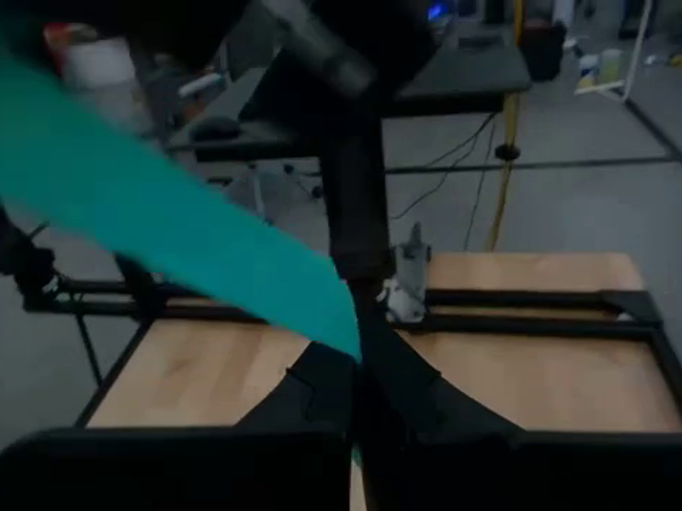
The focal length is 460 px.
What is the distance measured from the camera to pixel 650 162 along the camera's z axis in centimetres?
245.8

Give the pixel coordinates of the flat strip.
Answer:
(328, 325)

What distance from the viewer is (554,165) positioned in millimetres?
2559

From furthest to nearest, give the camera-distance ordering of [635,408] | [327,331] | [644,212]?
[644,212]
[635,408]
[327,331]

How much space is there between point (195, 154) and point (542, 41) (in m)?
3.205

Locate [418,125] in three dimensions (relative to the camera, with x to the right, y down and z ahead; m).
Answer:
(0.516, -0.880, 3.166)

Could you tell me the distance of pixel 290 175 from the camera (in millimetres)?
2747

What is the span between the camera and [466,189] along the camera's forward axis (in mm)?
2417

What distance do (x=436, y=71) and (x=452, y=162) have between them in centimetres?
178.9

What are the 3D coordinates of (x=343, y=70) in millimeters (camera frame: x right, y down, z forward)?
(0, -66, 165)

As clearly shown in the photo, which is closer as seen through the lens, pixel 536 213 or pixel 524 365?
pixel 524 365

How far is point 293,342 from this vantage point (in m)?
0.686

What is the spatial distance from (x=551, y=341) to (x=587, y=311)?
2.83 inches

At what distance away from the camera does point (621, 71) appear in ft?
10.830

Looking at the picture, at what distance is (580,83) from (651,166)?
3.997ft

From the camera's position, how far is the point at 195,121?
1097 millimetres

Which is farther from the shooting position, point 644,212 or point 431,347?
point 644,212

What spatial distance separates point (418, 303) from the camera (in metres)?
0.669
